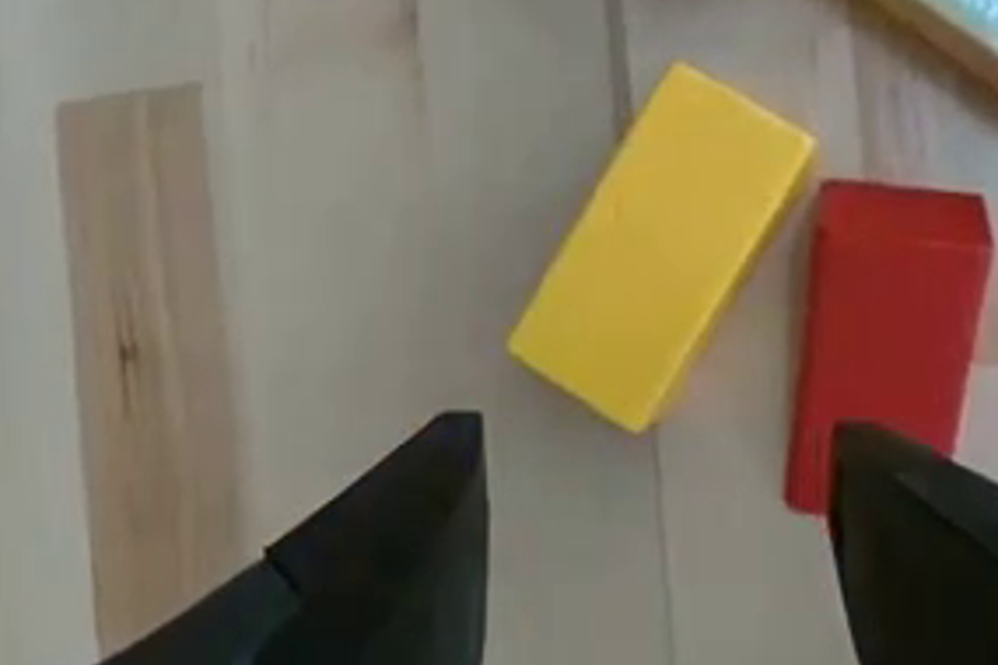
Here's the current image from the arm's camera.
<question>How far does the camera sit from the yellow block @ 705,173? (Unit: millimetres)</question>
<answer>195mm.</answer>
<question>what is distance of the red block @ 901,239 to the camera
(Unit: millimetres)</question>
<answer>198mm.</answer>
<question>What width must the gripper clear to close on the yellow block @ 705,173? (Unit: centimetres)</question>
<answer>2.9cm.</answer>
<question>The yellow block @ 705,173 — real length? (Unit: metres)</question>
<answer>0.059m.</answer>
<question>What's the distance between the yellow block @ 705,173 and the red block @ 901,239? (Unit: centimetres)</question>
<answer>3.6cm.</answer>
